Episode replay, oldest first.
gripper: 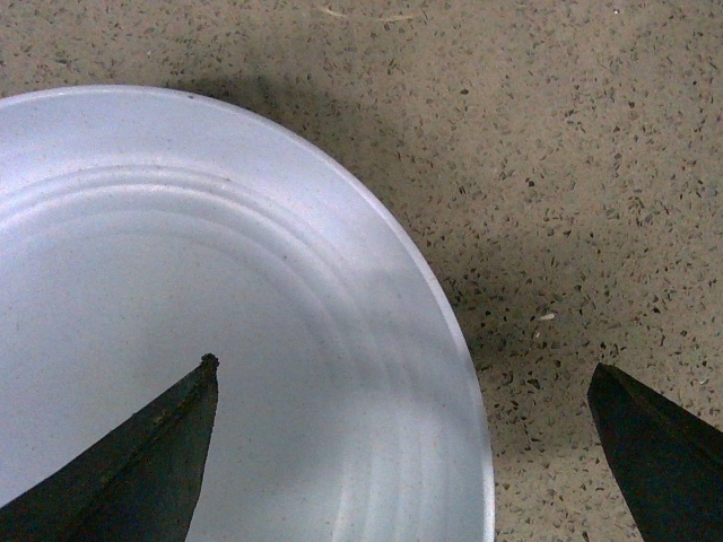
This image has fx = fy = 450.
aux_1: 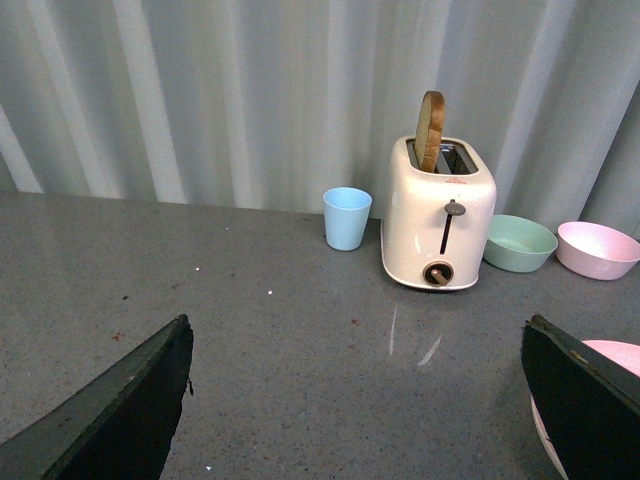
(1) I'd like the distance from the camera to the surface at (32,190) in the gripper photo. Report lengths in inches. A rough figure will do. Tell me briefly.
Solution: The surface at (32,190) in the gripper photo sits about 5 inches away.
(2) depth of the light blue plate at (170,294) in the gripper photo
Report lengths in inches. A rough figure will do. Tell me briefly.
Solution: Maybe 6 inches.
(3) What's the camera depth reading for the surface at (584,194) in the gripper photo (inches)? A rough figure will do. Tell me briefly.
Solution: 6 inches, roughly.
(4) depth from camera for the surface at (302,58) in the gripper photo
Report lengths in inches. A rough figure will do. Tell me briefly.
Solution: 7 inches, roughly.
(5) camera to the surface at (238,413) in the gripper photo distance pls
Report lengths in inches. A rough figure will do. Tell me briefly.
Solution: 5 inches.
